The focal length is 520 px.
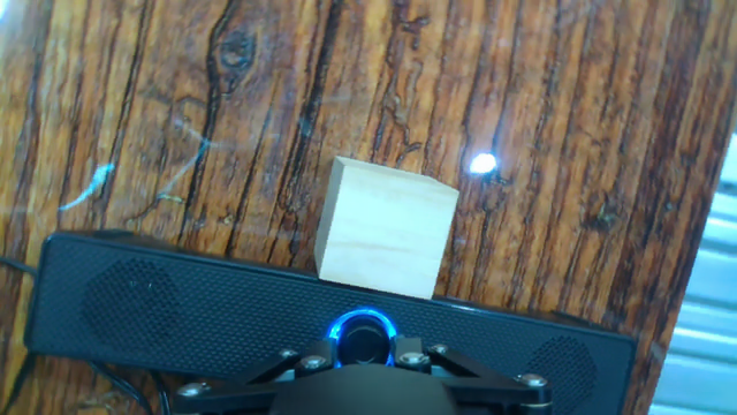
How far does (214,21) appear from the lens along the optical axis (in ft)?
0.936

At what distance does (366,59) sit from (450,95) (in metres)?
0.055

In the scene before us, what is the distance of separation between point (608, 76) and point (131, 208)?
0.973 ft

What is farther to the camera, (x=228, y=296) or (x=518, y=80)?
(x=518, y=80)

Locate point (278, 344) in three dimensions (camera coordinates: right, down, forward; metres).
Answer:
(-0.048, 0.073, 0.269)

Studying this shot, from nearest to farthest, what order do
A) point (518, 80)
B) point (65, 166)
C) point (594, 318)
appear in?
point (65, 166)
point (518, 80)
point (594, 318)

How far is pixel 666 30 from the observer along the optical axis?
1.070 ft

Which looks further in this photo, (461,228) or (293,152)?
(461,228)

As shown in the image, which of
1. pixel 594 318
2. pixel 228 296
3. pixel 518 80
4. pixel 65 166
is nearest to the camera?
pixel 228 296

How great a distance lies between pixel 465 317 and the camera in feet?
0.931

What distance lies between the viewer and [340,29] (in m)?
0.296

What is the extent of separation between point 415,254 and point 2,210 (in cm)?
22.5

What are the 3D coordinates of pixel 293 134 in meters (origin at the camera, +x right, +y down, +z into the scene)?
(-0.046, -0.040, 0.302)

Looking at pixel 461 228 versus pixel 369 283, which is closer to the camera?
pixel 369 283

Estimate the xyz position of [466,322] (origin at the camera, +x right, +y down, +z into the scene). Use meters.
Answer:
(0.052, 0.065, 0.284)

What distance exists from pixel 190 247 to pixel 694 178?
1.068 feet

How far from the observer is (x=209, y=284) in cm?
26.3

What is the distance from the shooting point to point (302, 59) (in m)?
0.295

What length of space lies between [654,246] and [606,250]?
1.40 inches

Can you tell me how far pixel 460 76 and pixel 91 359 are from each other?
0.820 feet

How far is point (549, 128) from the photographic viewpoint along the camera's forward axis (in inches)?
12.81

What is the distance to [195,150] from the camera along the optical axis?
0.968 feet

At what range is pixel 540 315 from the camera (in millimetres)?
313
